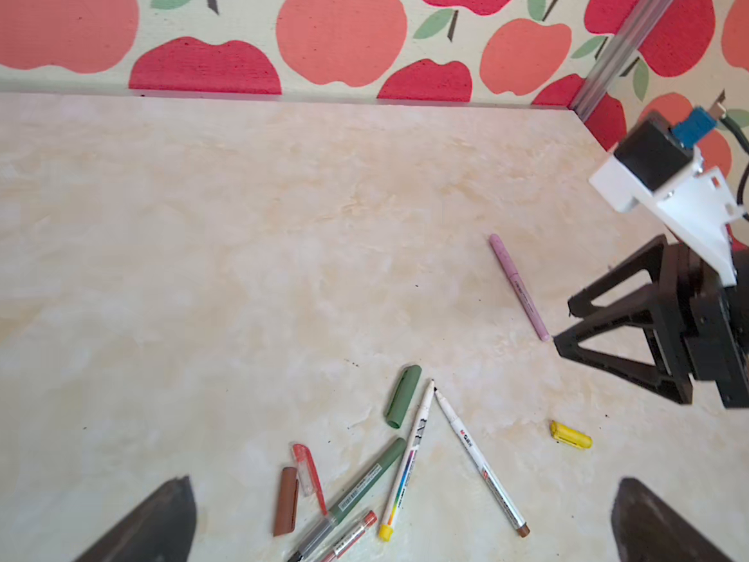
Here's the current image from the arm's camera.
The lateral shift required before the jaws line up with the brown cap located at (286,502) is 81 mm to the left.
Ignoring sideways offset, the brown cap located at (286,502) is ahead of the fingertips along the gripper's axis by 143 mm.
